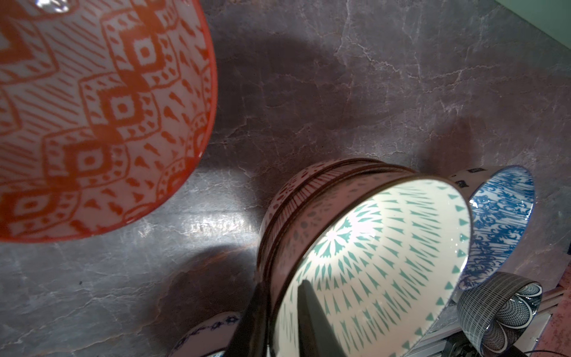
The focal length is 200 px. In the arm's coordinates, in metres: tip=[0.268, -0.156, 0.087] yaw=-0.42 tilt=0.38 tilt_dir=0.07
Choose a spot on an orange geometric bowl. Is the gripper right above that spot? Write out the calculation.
Orange geometric bowl: pixel (110, 89)
Where the gripper would land: (252, 216)
Error right in the image ~ -0.073 m
Error up in the image ~ 0.088 m
Image right, in the arm's axes = (cos(yaw), sin(yaw)) = (cos(-0.42), sin(-0.42)) = (0.913, -0.408)
Image up, in the arm's axes = (-sin(yaw), cos(yaw)) = (0.408, 0.913)
Move = error right * image right + error up * image up = -0.073 * (0.913, -0.408) + 0.088 * (0.408, 0.913) = (-0.031, 0.110) m
Goal = tip + move = (0.268, -0.156) + (-0.031, 0.110) = (0.237, -0.046) m
Distance to move = sqrt((-0.031)**2 + 0.110**2) = 0.114 m
Lined up (within 0.02 m)? 0.114 >= 0.02, so no
